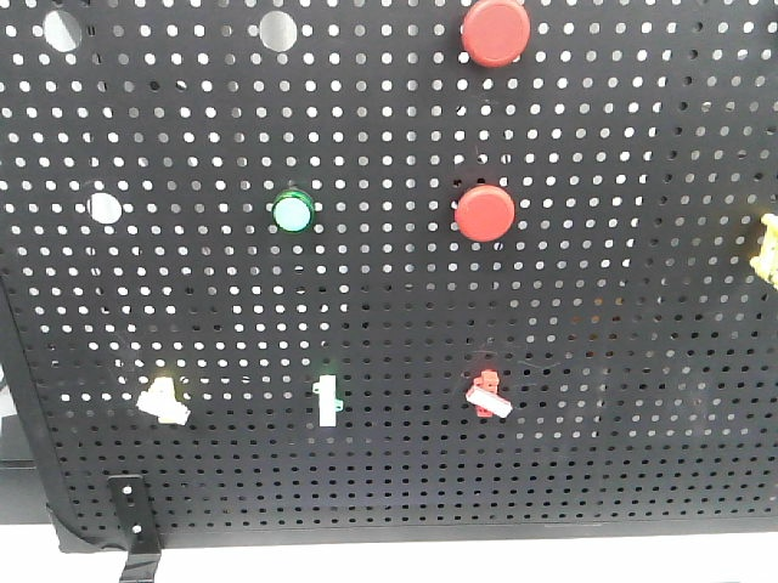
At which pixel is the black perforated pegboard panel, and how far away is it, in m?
(266, 262), 0.423 m
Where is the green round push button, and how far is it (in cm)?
(293, 210), 39.3 cm
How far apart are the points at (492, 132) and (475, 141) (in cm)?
1.2
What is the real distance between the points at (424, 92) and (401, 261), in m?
0.12
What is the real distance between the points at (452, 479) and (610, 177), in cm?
28.3
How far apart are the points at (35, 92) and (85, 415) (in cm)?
25.4
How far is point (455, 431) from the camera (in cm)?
49.7
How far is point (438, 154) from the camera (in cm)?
39.4
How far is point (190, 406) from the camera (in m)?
0.47
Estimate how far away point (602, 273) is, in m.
0.44
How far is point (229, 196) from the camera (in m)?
0.40
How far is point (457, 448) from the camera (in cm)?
50.6
